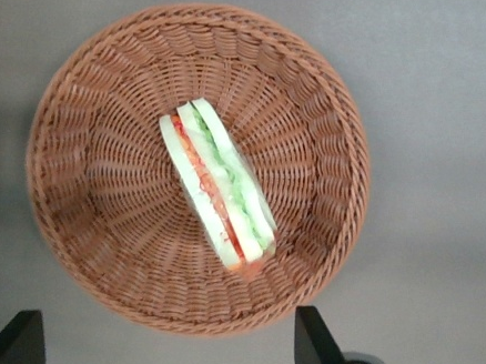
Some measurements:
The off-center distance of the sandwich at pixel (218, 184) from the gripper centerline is 0.6 centimetres right.
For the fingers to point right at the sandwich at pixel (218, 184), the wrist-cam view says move up.
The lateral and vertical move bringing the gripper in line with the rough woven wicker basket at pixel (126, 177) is 8.1 centimetres left and 0.6 centimetres up.
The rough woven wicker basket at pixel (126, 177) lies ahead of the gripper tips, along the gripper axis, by 24.7 centimetres.
